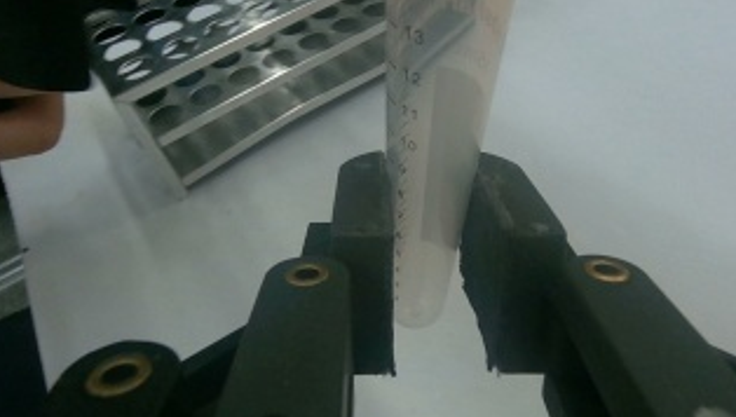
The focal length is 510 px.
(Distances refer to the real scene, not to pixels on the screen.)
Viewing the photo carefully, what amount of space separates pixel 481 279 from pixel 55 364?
0.23 metres

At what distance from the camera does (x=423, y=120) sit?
7.5 centimetres

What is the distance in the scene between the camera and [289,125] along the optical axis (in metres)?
0.32

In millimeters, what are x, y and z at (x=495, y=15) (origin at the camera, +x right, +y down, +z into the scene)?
(16, -24, 63)

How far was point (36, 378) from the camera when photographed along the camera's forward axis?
27.9 cm

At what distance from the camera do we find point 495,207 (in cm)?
8.1

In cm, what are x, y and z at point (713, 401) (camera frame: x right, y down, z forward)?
(3.4, 1.9, 4.9)

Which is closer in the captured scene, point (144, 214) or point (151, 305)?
point (151, 305)

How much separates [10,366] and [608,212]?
1.067ft

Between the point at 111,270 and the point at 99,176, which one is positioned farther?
the point at 99,176

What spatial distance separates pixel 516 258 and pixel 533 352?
18 mm

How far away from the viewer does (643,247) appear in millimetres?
220

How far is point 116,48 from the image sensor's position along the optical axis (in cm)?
27.0

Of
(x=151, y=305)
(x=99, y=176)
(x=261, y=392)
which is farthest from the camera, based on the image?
(x=99, y=176)

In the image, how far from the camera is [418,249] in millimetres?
95

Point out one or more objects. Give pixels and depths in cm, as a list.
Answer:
- tube [437, 97]: 7.1 cm

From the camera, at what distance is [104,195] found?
307 mm

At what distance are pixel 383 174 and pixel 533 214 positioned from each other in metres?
0.03
